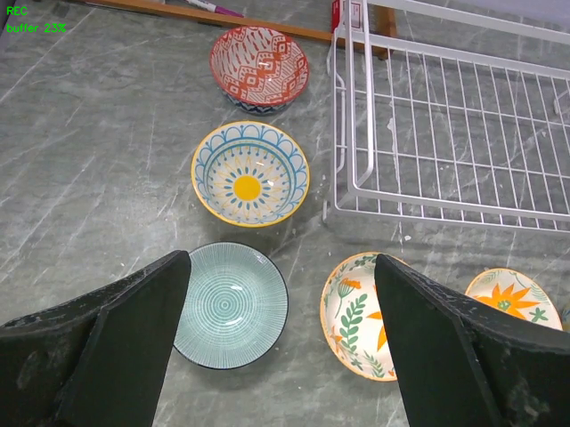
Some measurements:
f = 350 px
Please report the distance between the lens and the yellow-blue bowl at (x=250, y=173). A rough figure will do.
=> Roughly 41 cm
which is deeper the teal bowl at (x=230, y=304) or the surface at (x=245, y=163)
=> The surface at (x=245, y=163)
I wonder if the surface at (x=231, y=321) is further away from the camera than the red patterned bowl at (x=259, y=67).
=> Nope
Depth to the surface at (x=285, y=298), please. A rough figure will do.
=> Roughly 32 cm
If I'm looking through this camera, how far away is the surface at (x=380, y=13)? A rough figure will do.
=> Roughly 54 cm
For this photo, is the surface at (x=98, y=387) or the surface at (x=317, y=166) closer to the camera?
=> The surface at (x=98, y=387)
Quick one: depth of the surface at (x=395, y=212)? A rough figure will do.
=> Roughly 44 cm
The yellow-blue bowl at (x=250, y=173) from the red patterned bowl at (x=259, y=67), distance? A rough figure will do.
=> Roughly 15 cm
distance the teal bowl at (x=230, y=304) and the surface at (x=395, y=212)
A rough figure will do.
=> Roughly 24 cm
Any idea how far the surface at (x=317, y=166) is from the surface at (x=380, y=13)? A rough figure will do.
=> Roughly 29 cm
